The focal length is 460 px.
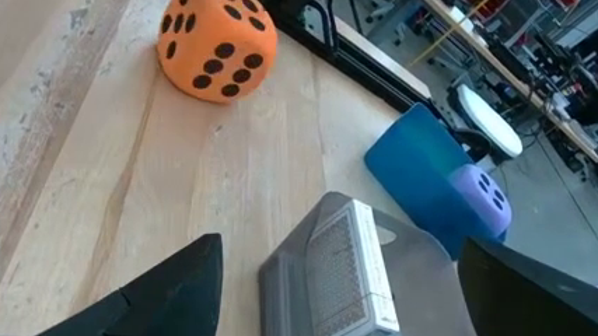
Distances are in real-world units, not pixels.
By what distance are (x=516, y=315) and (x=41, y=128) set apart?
298 mm

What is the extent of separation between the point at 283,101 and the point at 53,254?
12.36 inches

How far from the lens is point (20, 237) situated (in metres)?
0.242

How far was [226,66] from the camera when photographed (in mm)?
388

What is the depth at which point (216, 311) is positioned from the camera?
97 millimetres

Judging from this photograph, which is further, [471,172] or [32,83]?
[471,172]

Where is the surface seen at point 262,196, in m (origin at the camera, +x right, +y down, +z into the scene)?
(-0.031, 0.025, 0.391)

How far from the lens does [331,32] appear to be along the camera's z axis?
25.88 inches

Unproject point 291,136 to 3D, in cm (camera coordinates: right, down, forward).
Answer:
(-0.7, -3.3, 48.0)

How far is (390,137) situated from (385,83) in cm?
22.3

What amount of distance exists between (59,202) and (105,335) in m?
0.239

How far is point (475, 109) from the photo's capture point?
214.2 cm

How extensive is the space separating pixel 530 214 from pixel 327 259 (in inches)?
148.78

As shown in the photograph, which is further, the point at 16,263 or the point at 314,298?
the point at 314,298

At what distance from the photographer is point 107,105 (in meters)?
0.339

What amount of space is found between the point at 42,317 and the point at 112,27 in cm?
26.4

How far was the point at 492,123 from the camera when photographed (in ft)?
7.183

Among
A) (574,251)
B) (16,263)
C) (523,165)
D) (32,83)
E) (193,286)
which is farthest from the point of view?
(523,165)

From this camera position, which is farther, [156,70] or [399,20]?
[399,20]

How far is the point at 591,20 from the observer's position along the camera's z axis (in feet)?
14.890

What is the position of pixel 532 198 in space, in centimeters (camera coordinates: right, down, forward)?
(202.5, 26.1, 388.3)

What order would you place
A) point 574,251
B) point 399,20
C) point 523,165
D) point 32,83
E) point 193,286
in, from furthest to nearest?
point 523,165 → point 574,251 → point 399,20 → point 32,83 → point 193,286

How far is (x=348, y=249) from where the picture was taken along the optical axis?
0.286 m
